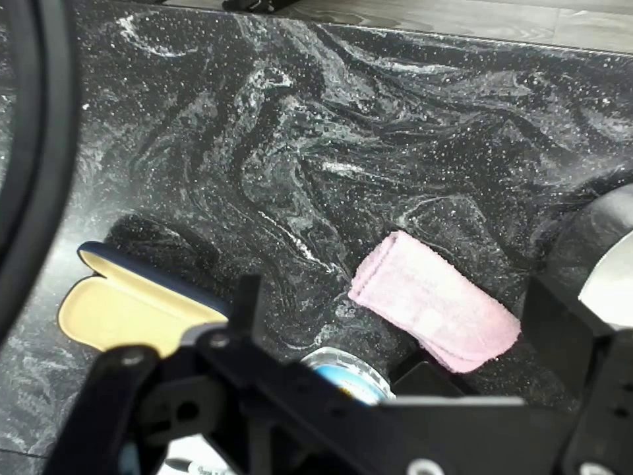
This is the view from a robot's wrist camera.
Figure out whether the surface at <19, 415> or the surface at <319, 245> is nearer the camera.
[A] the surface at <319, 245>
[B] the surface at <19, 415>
[A] the surface at <319, 245>
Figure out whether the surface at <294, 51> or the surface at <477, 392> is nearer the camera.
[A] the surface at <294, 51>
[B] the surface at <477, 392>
[A] the surface at <294, 51>
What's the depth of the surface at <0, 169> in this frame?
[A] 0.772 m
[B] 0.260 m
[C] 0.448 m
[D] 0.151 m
[C] 0.448 m
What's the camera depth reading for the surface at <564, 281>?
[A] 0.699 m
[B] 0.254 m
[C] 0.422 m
[C] 0.422 m
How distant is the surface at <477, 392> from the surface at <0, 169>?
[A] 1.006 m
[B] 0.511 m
[B] 0.511 m
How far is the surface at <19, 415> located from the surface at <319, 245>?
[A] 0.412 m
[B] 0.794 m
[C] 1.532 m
[A] 0.412 m
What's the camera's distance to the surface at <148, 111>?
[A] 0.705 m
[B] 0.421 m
[B] 0.421 m
